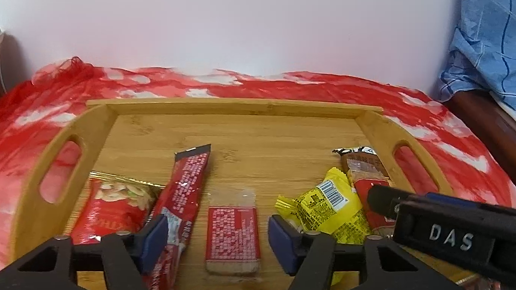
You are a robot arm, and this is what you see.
Query: Ranked by vertical place in the image, with rank 1 nearest the top edge, which of the brown seed pack at column 372, row 160 or the red biscuit pack at column 232, row 238 has the lower-numbered rank?
Result: the brown seed pack
Query: Putting the long red sachet at column 184, row 193 into the spot the brown seed pack at column 372, row 160 currently occupies means moving it which way in the image, left or right?
Result: right
Query: Reading the photo left to right like a line of English text, do you come to the bamboo tray at column 131, row 140 after or before the photo's centre?
Result: before
Query: Compared with panning right, does panning the camera left carry less or more chance of the bamboo tray at column 131, row 140 blocking the middle of the view?
Result: more
Query: Would pulling the yellow packet at column 331, row 212 toward the long red sachet at column 184, row 193 mean dragging it to the left in the image?
Result: yes
